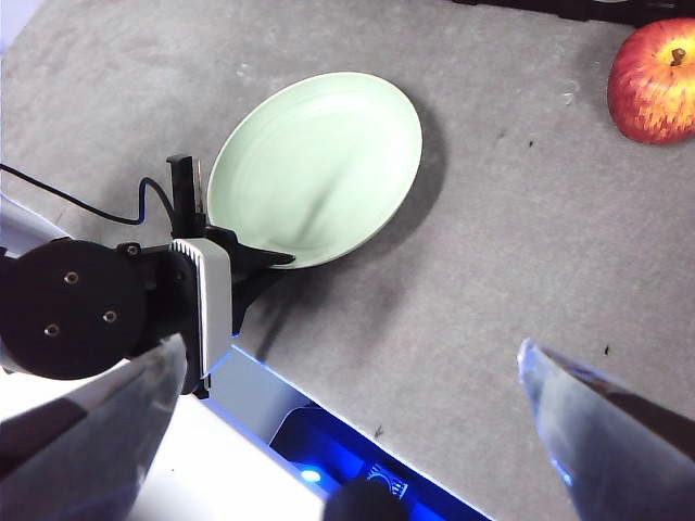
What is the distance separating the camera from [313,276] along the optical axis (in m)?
0.413

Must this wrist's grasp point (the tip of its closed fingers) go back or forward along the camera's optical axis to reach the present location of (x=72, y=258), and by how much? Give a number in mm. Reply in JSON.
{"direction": "forward", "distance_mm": 91}

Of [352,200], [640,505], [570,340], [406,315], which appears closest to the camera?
[640,505]

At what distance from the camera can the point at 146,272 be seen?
264 millimetres

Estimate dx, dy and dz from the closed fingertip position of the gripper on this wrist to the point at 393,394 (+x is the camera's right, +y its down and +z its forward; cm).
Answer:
(2.7, 7.3, 22.2)

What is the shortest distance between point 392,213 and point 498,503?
21.5 centimetres

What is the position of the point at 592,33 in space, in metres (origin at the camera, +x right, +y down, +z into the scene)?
(0.191, -0.183, 0.399)

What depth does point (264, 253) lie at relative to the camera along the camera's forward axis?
34.8 cm

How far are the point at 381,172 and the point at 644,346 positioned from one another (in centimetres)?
23.2

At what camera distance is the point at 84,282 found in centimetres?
22.7

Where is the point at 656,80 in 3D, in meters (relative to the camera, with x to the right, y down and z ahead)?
(0.185, -0.110, 0.302)

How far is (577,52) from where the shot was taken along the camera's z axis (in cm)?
39.8

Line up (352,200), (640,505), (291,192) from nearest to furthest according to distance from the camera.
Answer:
(640,505) < (352,200) < (291,192)

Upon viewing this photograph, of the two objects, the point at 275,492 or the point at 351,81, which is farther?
the point at 351,81

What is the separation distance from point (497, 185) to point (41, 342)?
1.030 ft

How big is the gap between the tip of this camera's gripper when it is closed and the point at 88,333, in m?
0.154

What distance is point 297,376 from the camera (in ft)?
1.271

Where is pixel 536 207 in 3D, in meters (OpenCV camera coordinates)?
(0.134, -0.038, 0.365)

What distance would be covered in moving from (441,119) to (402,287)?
5.98 inches

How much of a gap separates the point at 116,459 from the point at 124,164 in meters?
0.514

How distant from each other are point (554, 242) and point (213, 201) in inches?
11.63

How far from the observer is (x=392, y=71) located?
1.508ft

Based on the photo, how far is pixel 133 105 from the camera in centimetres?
57.5

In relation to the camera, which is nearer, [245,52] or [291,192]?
[291,192]

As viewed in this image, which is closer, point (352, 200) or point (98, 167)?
point (352, 200)

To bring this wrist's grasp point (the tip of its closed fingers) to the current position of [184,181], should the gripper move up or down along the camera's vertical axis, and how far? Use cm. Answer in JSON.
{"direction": "up", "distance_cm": 7.3}

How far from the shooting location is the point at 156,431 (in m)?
0.113
